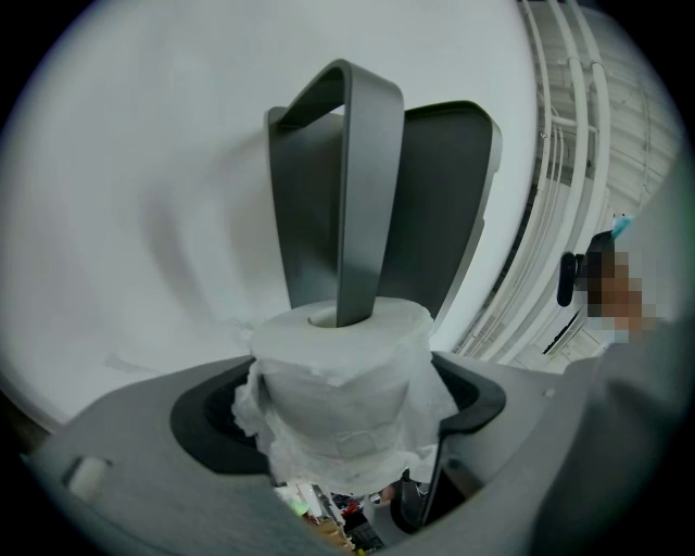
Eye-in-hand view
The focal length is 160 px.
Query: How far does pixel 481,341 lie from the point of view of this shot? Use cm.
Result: Estimated at 144.9cm.
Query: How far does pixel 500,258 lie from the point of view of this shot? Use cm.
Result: Estimated at 83.1cm.
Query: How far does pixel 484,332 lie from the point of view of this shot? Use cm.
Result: Estimated at 140.3cm.
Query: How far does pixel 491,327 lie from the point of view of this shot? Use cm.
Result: Estimated at 133.7cm.
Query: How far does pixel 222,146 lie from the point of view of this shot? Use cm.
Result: Estimated at 8.4cm.
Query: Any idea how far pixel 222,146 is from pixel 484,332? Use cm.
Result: Somewhere around 215.9cm.
